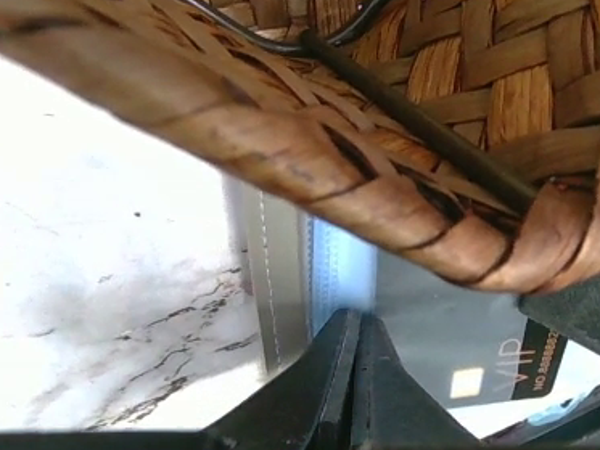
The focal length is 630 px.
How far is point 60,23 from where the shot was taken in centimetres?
3.2

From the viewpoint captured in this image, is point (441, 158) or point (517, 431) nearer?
point (441, 158)

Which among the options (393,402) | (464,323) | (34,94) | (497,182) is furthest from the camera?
(464,323)

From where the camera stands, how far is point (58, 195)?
12.0 centimetres

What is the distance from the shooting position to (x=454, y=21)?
0.289ft

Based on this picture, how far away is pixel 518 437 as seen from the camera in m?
0.23

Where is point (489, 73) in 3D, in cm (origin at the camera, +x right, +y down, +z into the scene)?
(2.4, -1.9, 7.6)

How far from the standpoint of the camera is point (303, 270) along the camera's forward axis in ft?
0.45

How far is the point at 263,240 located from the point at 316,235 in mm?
12

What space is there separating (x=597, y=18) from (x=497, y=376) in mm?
130

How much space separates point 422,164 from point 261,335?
9.4 centimetres

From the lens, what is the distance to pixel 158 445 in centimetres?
3.4

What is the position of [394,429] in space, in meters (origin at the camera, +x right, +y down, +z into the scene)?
(0.012, 0.026, 0.078)

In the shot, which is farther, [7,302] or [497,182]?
[7,302]

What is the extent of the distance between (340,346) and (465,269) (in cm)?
7.3

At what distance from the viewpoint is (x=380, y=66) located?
0.314 feet

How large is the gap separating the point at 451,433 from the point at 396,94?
0.04m

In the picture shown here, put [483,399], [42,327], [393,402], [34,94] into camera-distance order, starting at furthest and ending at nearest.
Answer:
[483,399] > [42,327] > [34,94] > [393,402]

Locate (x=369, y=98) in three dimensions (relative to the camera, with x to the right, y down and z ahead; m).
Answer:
(0.010, -0.018, 0.088)

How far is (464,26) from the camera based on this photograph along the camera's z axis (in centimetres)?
8.5

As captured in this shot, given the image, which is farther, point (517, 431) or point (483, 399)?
point (517, 431)

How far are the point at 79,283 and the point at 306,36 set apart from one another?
6.5 centimetres

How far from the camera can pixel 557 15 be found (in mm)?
72
